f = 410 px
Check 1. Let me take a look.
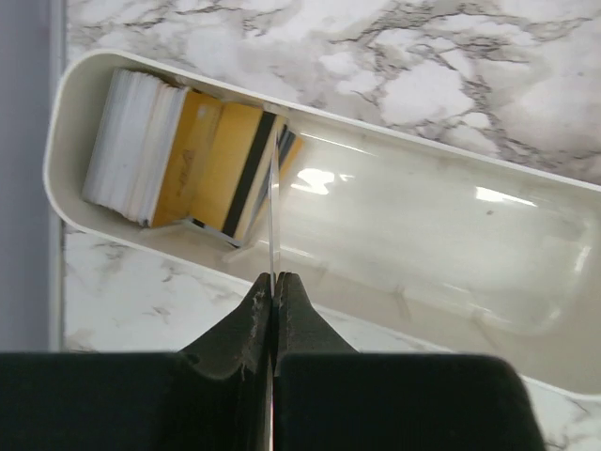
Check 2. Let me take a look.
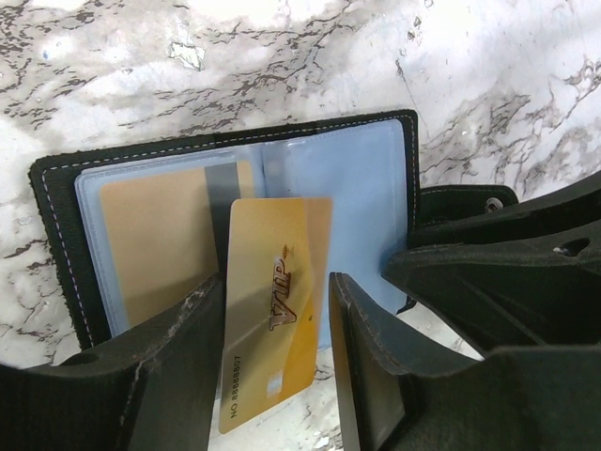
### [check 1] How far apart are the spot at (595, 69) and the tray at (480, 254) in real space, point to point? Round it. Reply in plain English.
Approximately 13 centimeters.

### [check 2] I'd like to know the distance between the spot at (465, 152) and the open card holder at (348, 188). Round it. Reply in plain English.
About 9 centimeters apart.

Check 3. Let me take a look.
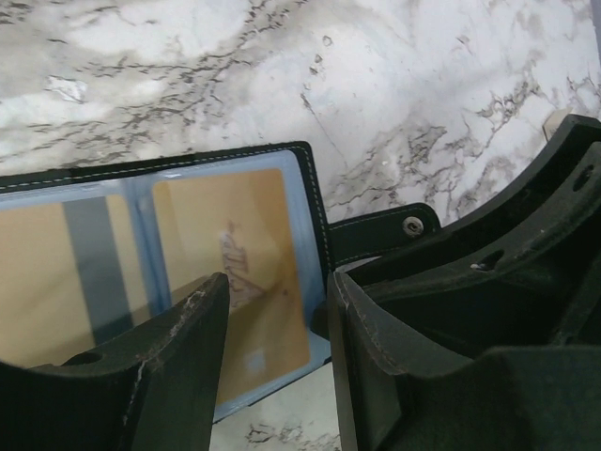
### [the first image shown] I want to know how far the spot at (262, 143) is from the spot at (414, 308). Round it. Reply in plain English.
The distance is about 15 centimeters.

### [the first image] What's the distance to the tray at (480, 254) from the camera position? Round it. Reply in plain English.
It's roughly 28 centimeters from the lens.

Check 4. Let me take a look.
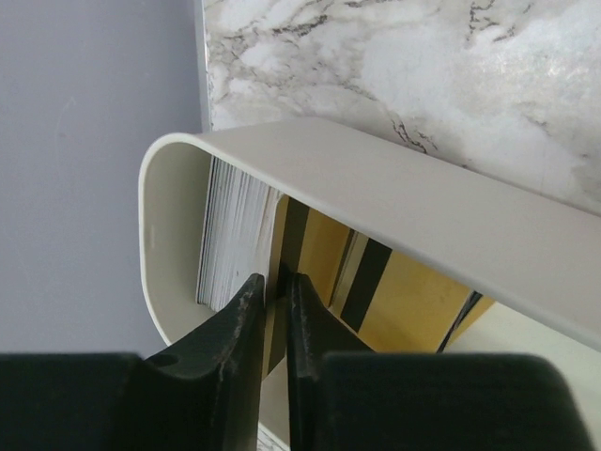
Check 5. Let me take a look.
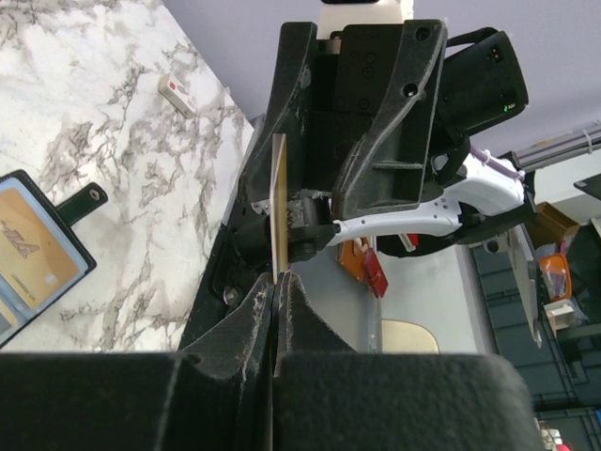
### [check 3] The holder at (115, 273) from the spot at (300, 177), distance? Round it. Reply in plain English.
Roughly 8 centimeters.

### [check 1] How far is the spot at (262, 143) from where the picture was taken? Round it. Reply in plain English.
Depth: 26 centimeters.

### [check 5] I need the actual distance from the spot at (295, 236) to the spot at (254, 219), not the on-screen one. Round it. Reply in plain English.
Looks like 15 centimeters.

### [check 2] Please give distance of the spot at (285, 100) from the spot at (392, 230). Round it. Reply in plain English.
Just about 8 centimeters.

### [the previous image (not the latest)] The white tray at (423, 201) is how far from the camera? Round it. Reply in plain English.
Close to 12 centimeters.

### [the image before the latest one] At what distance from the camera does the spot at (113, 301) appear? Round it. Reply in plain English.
Roughly 27 centimeters.

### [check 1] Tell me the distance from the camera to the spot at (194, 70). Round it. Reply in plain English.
The depth is 29 centimeters.

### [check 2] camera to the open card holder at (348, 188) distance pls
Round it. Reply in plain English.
Depth: 17 centimeters.

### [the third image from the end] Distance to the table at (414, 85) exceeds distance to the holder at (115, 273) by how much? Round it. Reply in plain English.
My estimate is 11 centimeters.

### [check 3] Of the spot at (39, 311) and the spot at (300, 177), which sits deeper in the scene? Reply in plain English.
The spot at (300, 177) is the farther one.

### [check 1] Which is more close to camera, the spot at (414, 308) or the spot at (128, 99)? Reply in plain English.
That would be the spot at (128, 99).

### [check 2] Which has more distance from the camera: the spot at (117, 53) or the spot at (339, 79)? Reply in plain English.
The spot at (339, 79), by depth.

